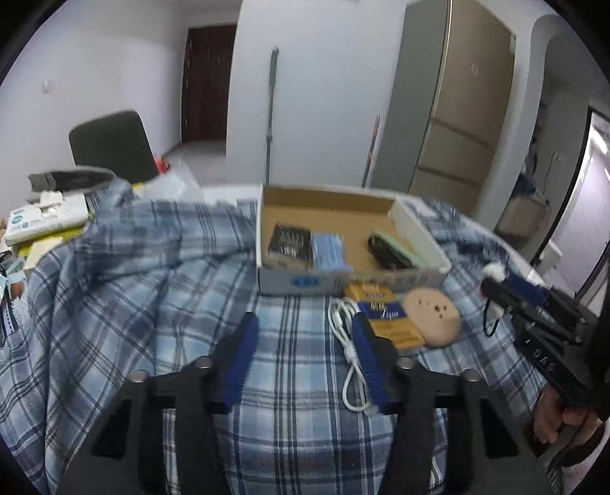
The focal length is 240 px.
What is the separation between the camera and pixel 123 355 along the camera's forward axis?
14.1cm

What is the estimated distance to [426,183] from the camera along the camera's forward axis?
3.328ft

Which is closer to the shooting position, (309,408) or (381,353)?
(381,353)

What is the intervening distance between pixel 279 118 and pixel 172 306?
1283 mm

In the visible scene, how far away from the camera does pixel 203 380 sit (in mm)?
66

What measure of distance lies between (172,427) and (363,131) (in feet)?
5.03

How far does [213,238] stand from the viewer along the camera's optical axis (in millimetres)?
270

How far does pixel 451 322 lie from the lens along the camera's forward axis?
222 millimetres

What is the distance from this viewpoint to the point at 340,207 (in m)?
0.39

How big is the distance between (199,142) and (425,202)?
3945 mm

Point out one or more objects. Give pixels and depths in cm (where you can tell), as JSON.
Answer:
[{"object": "cable", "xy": [349, 343]}, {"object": "sponge", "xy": [431, 320], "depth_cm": 22.2}]

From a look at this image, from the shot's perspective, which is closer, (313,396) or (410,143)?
(313,396)

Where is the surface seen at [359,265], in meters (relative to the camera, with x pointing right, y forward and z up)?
(0.071, 0.296, -0.011)

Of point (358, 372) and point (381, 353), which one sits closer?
point (381, 353)

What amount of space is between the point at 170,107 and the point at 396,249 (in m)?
3.79

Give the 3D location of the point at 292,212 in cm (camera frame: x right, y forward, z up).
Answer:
(-1.9, 36.9, 7.1)

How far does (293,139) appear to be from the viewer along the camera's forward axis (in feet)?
4.13

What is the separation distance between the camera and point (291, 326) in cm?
21.8
